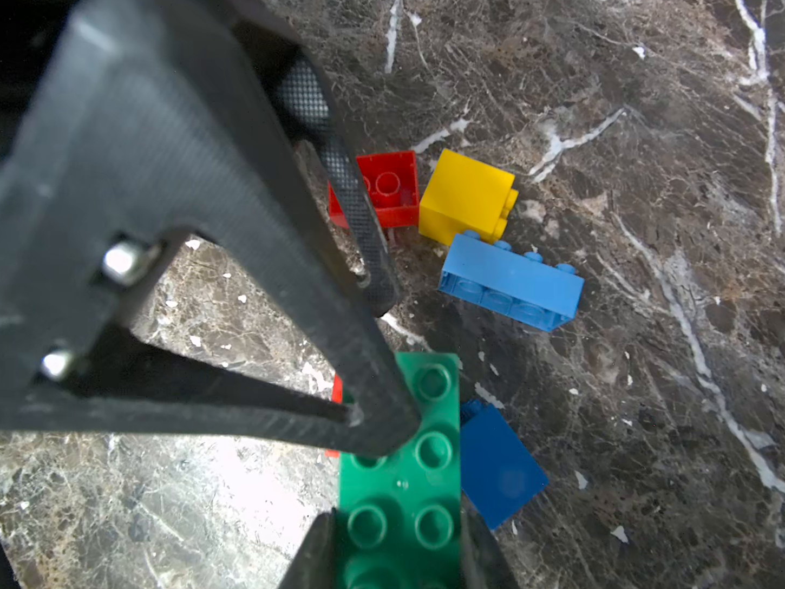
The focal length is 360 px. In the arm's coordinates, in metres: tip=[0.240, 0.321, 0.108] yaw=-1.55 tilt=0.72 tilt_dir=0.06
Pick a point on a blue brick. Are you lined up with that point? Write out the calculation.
Blue brick: pixel (503, 280)
Going straight down, the gripper lands at: (393, 530)
Error right in the image: about 0.049 m
Error up in the image: about 0.085 m
Image right, in the arm's axes = (cos(yaw), sin(yaw)) = (cos(-1.55), sin(-1.55)) = (0.021, -1.000)
Image up, in the arm's axes = (-sin(yaw), cos(yaw)) = (1.000, 0.021)
Move = error right * image right + error up * image up = 0.049 * (0.021, -1.000) + 0.085 * (1.000, 0.021) = (0.086, -0.047) m
New position = tip + move = (0.240, 0.321) + (0.086, -0.047) = (0.326, 0.274) m
Distance to move = sqrt(0.086^2 + (-0.047)^2) = 0.098 m
Lined up (within 0.02 m)? 0.098 >= 0.02, so no
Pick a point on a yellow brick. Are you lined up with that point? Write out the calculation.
Yellow brick: pixel (470, 195)
Going straight down, the gripper lands at: (393, 530)
Error right in the image: about 0.036 m
Error up in the image: about 0.126 m
Image right, in the arm's axes = (cos(yaw), sin(yaw)) = (cos(-1.55), sin(-1.55)) = (0.021, -1.000)
Image up, in the arm's axes = (-sin(yaw), cos(yaw)) = (1.000, 0.021)
Move = error right * image right + error up * image up = 0.036 * (0.021, -1.000) + 0.126 * (1.000, 0.021) = (0.127, -0.033) m
New position = tip + move = (0.240, 0.321) + (0.127, -0.033) = (0.367, 0.288) m
Distance to move = sqrt(0.127^2 + (-0.033)^2) = 0.131 m
Lined up (within 0.02 m)? 0.131 >= 0.02, so no
